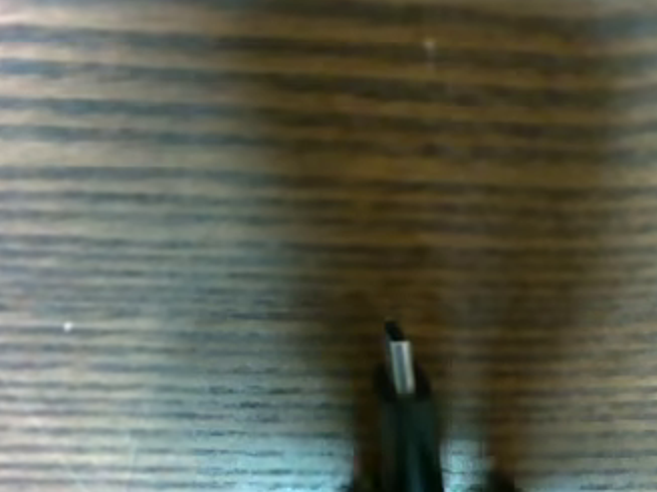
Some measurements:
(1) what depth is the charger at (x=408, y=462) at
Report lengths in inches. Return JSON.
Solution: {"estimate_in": 3.5}
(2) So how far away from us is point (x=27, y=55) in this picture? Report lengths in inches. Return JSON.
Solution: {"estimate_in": 3.3}
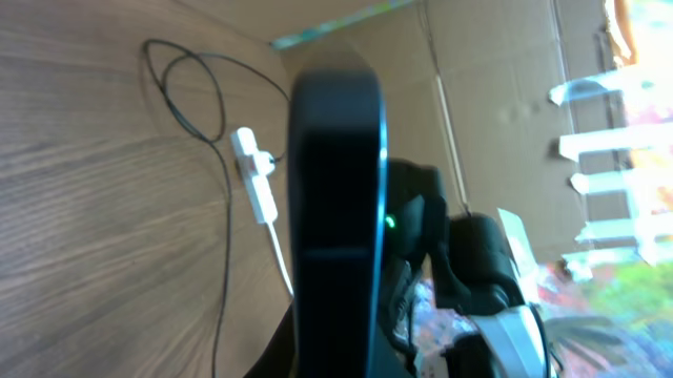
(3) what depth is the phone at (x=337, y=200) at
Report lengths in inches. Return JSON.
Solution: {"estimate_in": 1.9}
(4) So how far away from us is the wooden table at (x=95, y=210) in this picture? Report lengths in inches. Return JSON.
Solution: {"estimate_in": 16.0}
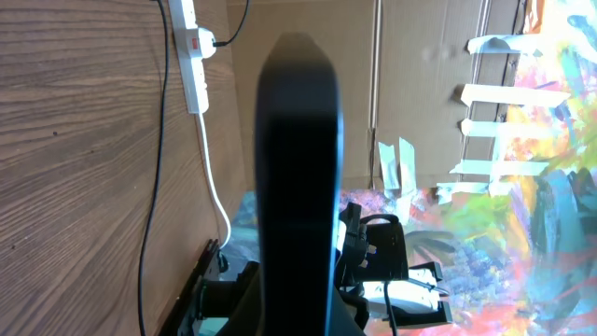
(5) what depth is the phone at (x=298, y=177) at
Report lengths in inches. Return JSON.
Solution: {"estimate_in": 2.0}
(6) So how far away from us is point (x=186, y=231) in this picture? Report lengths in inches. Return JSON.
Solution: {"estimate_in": 21.9}
